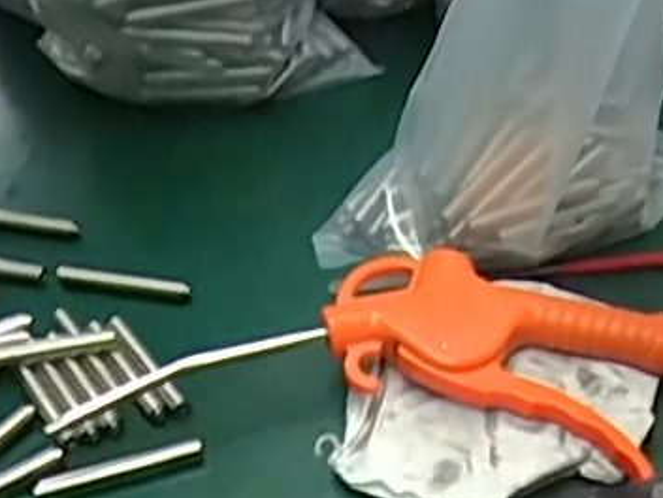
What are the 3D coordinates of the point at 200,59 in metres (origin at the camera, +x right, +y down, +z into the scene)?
(-0.060, -0.088, 0.525)

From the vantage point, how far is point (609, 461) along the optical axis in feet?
1.171

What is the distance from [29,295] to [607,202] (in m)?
0.247

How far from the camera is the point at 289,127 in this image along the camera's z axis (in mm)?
551

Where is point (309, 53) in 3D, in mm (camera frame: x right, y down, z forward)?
(-10, -99, 563)

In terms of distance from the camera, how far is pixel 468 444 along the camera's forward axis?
0.367 m

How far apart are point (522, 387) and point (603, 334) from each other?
43 mm

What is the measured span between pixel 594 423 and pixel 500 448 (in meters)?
0.034

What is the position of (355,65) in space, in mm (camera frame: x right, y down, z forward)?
(14, -96, 573)

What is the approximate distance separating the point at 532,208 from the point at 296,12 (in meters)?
0.195

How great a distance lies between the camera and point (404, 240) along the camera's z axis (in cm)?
45.7

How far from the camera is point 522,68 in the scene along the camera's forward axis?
45.7cm

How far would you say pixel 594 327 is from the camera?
38.6 centimetres

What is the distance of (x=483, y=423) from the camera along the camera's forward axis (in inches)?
14.68

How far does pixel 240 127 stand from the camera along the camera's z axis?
21.92 inches

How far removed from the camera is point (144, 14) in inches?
19.87

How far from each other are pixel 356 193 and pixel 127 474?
0.524 ft
